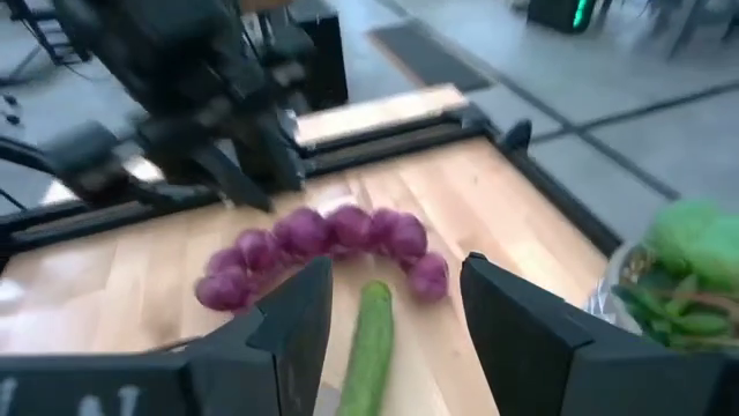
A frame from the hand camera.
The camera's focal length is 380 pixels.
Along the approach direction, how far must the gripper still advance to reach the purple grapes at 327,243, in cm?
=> 28.2 cm
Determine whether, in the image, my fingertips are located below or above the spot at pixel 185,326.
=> above
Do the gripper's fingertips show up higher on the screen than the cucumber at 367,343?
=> yes
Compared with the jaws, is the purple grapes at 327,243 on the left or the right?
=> left
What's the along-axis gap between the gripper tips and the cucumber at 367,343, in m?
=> 0.178 m
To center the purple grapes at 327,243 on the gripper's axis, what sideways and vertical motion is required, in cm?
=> left by 5.7 cm, down by 13.1 cm
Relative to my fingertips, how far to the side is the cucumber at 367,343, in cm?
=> left by 1.1 cm
